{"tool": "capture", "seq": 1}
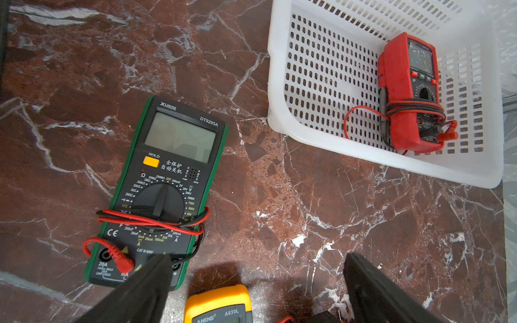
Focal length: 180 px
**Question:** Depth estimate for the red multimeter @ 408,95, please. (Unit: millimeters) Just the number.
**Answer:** 268

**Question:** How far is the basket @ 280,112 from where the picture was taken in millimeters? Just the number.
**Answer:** 141

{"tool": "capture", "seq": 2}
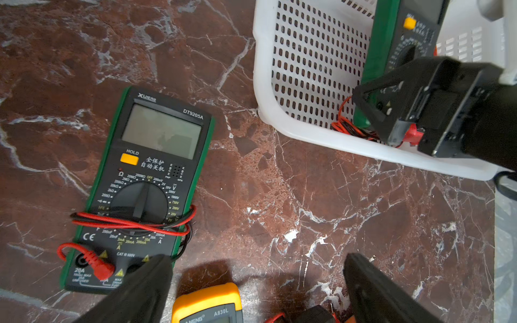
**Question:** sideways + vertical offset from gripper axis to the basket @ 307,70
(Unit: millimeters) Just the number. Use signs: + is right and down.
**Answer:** (+73, -79)

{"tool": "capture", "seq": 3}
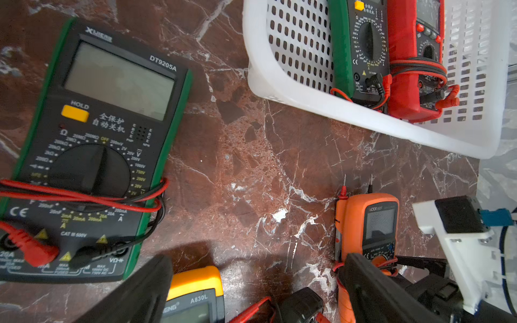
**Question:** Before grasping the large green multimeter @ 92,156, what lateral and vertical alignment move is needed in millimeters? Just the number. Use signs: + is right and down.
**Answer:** (-114, -34)

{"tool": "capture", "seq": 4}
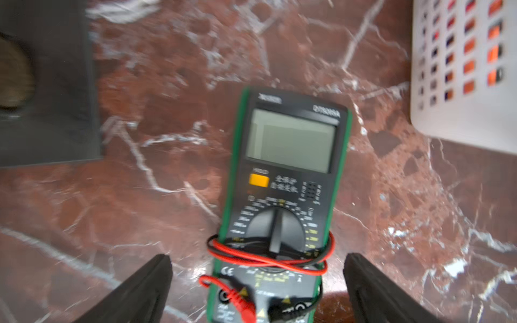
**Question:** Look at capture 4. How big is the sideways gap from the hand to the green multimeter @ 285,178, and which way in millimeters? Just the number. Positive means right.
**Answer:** +20

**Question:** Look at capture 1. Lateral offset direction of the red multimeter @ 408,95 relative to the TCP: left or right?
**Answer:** right

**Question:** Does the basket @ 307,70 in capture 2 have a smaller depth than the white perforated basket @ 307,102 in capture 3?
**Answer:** No

